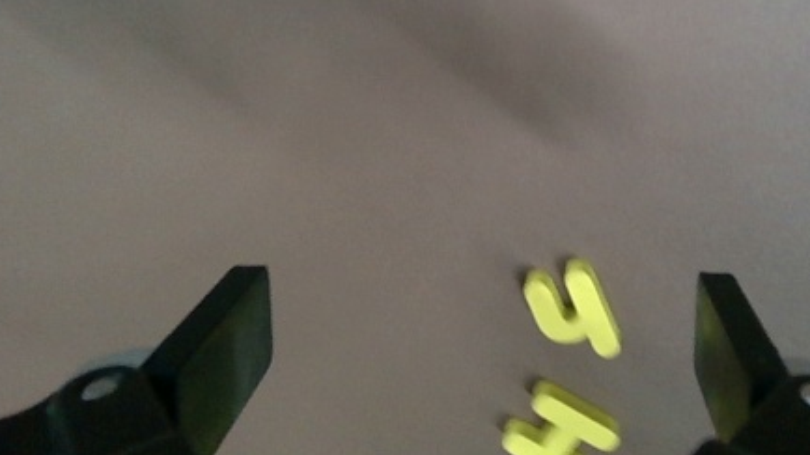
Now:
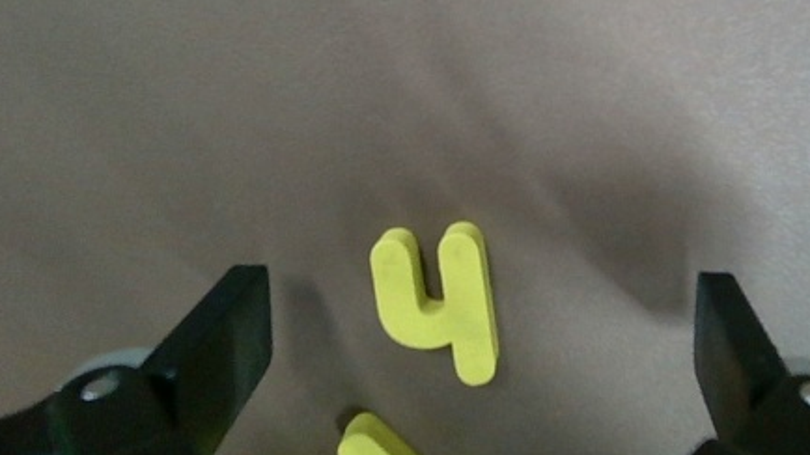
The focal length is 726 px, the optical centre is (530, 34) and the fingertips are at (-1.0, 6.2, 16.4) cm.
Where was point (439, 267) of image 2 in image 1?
[569, 293]
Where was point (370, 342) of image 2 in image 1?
[534, 338]
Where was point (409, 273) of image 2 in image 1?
[552, 300]
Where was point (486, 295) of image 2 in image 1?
[603, 304]
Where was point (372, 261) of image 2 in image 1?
[526, 297]
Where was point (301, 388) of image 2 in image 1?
[485, 366]
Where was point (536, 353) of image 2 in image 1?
[647, 329]
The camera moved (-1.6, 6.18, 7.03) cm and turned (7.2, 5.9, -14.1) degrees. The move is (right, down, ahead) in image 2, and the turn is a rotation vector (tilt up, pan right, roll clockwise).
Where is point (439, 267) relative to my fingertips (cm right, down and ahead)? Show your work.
Match in image 1: (569, 293)
Lens distortion: small
Without the rotation = (569, 293) rotated by (-7.2, -5.9, 14.1) degrees = (415, 394)
Disparity in y = 394 - 267 = 127 px
Pixels from centre = 394 - 34 = 360 px
Depth = (focal length × move down - pixels from centre × move ahead) / disparity = (726 × 6.18 - 360 × 7.03) / 127 = (4486.68 - 2530.8) / 127 = 1955.88 / 127 = 15.4 cm
Right of the camera = (x - centre x) × depth / focal length = (439 - 530) × 15.4 / 726 = -1.9 cm
Down from the camera = (y - centre y) × depth / focal length = (267 - 34) × 15.4 / 726 = 4.9 cm
Offset = (right, down, depth) - fingertips = (-1.9, 4.9, 15.4) - (-1.0, 6.2, 16.4) = (-0.9, -1.3, -1.0) cm
Between the fingers? maybe
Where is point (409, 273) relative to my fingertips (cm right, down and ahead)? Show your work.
Match in image 1: (552, 300)
Lens distortion: small
Without the rotation = (552, 300) rotated by (-7.2, -5.9, 14.1) degrees = (395, 398)
Disparity in y = 398 - 273 = 125 px
Pixels from centre = 398 - 34 = 364 px
Depth = (focal length × move down - pixels from centre × move ahead) / disparity = (726 × 6.18 - 364 × 7.03) / 125 = (4486.68 - 2558.92) / 125 = 1927.76 / 125 = 15.4 cm
Right of the camera = (x - centre x) × depth / focal length = (409 - 530) × 15.4 / 726 = -2.6 cm
Down from the camera = (y - centre y) × depth / focal length = (273 - 34) × 15.4 / 726 = 5.1 cm
Offset = (right, down, depth) - fingertips = (-2.6, 5.1, 15.4) - (-1.0, 6.2, 16.4) = (-1.6, -1.1, -1.0) cm
Between the fingers? maybe
